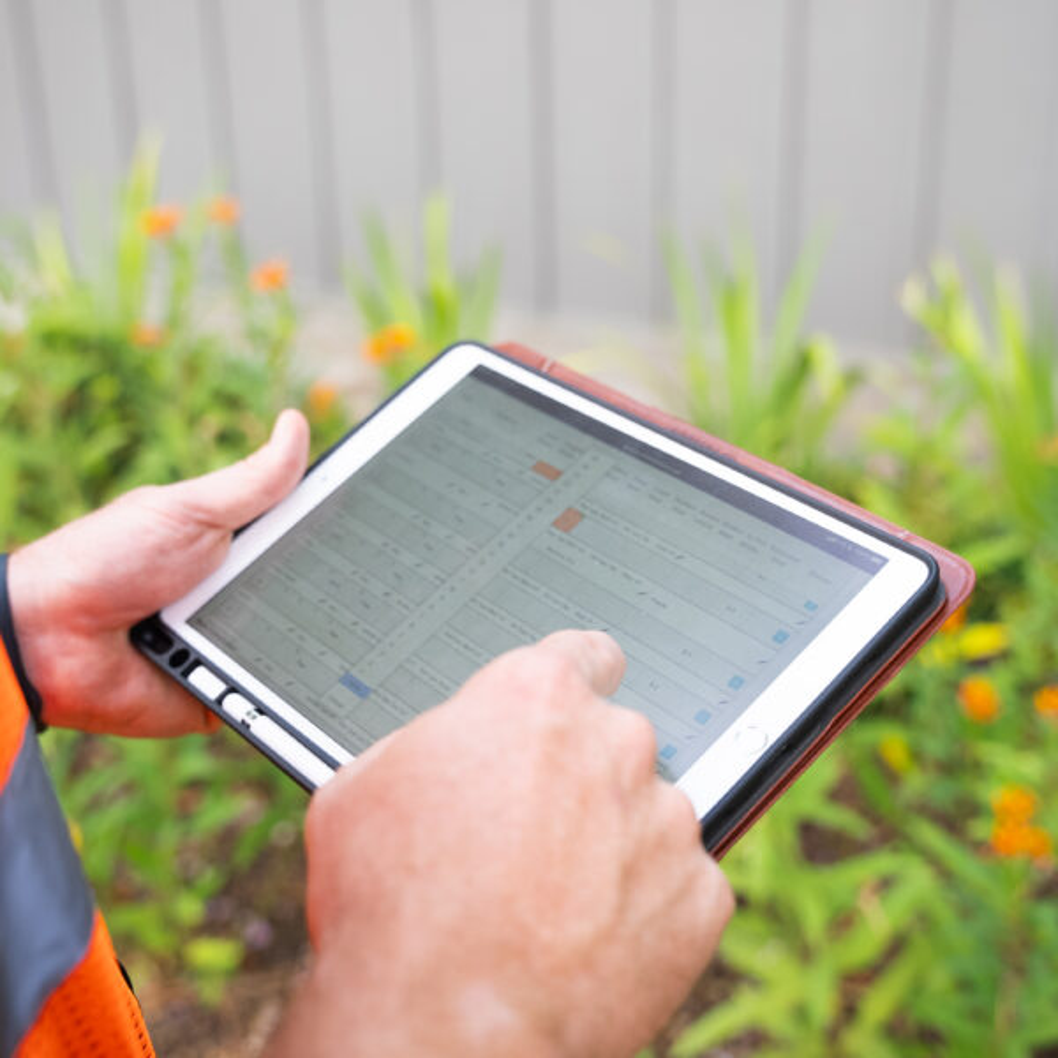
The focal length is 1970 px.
the tablet or the spot at pixel (9, 803) in front = The spot at pixel (9, 803).
lens-to-brown leather case at (817, 494) distance = 73.3 centimeters.
direct distance the spot at pixel (685, 473)–the brown leather case at (817, 494) = 5.1 centimeters.
the spot at pixel (201, 524) distance from viewpoint = 81.1 centimeters.
the spot at pixel (685, 473) distance to camera = 75.0 centimeters.
